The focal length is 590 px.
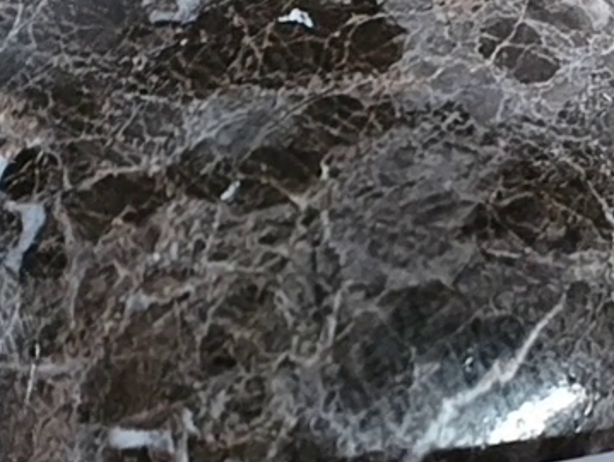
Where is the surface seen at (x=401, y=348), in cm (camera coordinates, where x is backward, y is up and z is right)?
(-10.6, -2.2, 1.7)

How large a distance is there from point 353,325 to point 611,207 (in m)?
0.065

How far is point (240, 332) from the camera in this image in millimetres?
100

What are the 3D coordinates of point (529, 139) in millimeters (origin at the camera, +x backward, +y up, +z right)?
(-115, 20, 46)

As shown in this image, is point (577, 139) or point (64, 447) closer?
point (64, 447)

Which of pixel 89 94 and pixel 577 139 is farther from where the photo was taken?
pixel 577 139

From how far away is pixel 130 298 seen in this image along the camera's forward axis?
0.096 m

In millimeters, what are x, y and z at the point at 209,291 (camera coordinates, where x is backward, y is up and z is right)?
(-99, -10, -17)

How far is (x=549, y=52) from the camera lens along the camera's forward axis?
0.118 m

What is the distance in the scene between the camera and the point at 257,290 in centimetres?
10.1

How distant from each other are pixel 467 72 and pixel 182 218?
63 mm

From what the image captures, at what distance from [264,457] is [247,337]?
0.022m

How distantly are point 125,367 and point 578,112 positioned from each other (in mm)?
106

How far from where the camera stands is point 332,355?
10.3 cm

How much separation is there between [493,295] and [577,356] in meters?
0.026

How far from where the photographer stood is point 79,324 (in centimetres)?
9.4

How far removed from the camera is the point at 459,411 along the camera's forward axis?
0.107 m

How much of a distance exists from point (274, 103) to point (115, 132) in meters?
0.029

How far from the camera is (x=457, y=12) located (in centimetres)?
11.4

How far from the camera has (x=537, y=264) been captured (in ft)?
0.372
